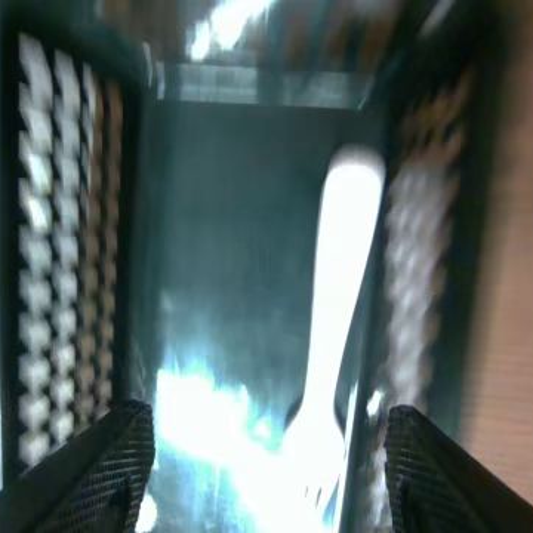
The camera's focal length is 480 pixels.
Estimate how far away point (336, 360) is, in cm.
20.8
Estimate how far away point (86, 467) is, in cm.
7.0
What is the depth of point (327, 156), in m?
0.197
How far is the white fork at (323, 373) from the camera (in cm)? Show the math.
True size ≈ 15.8 cm
Opposite edges: (306, 499), (356, 147)
Size in pixels = √((356 − 306)² + (499 − 147)²) = 356 px
Distance from the camera = focal length × true size ÷ size in pixels = 480 × 15.8 ÷ 356 = 21.3 cm
